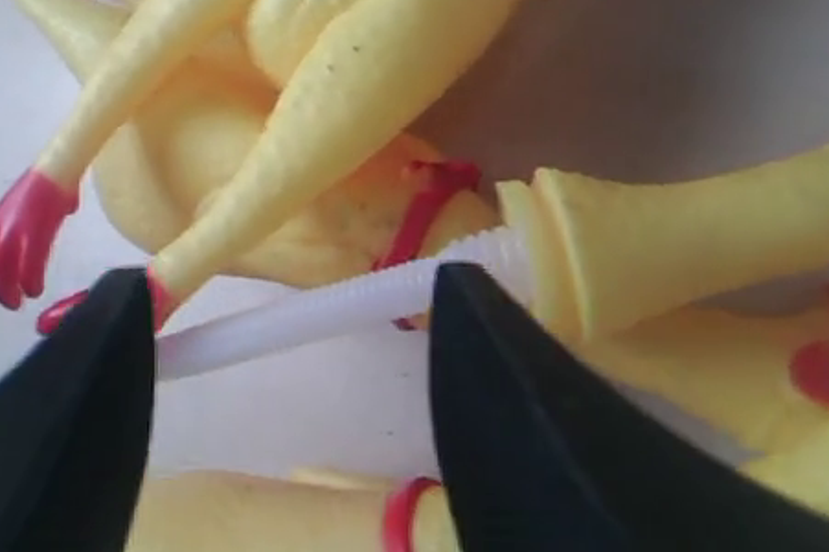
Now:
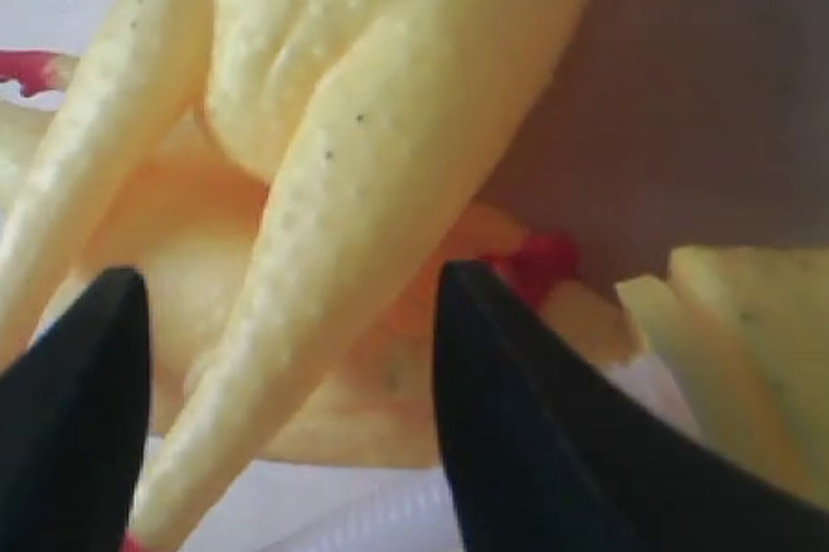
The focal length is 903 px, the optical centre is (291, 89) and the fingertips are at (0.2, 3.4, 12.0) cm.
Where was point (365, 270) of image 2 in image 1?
[341, 145]
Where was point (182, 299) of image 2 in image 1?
[204, 150]
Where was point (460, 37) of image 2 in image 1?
[428, 10]
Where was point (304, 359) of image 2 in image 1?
[290, 195]
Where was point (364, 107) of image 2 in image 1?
[359, 42]
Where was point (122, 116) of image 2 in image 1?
[189, 18]
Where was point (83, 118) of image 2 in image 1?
[160, 14]
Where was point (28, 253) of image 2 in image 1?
[106, 99]
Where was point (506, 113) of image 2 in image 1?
[448, 67]
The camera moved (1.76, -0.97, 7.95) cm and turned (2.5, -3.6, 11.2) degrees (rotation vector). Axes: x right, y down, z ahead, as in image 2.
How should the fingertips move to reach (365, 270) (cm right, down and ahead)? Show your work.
Match in image 1: (341, 145)
Lens distortion: small
Without the rotation = (341, 145) rotated by (-2.5, 3.6, -11.2) degrees = (412, 168)
Disparity in y = 168 − 270 = -102 px
Pixels from centre = 168 − 89 = 79 px
Depth = (focal length × move down − pixels from centre × move ahead) ÷ disparity = (903 × (-0.97) − 79 × 7.95) ÷ (-102) = (-875.91 − 628.05) ÷ (-102) = -1503.96 ÷ (-102) = 14.7 cm
Right of the camera = (x − centre x) × depth ÷ focal length = (365 − 291) × 14.7 ÷ 903 = 1.2 cm
Down from the camera = (y − centre y) × depth ÷ focal length = (270 − 89) × 14.7 ÷ 903 = 2.9 cm
Offset = (right, down, depth) − fingertips = (1.2, 2.9, 14.7) − (0.2, 3.4, 12.0) = (1.0, -0.5, 2.7) cm
Is that point where the fingertips would close? no
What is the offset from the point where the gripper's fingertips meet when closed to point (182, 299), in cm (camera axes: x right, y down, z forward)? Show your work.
Match in image 1: (204, 150)
Lens distortion: small
Without the rotation = (204, 150) rotated by (-2.5, 3.6, -11.2) degrees = (278, 199)
Disparity in y = 199 − 299 = -100 px
Pixels from centre = 199 − 89 = 110 px
Depth = (focal length × move down − pixels from centre × move ahead) ÷ disparity = (903 × (-0.97) − 110 × 7.95) ÷ (-100) = (-875.91 − 874.5) ÷ (-100) = -1750.41 ÷ (-100) = 17.5 cm
Right of the camera = (x − centre x) × depth ÷ focal length = (182 − 291) × 17.5 ÷ 903 = -2.1 cm
Down from the camera = (y − centre y) × depth ÷ focal length = (299 − 89) × 17.5 ÷ 903 = 4.1 cm
Offset = (right, down, depth) − fingertips = (-2.1, 4.1, 17.5) − (0.2, 3.4, 12.0) = (-2.3, 0.7, 5.5) cm
Is that point where the fingertips would close? no
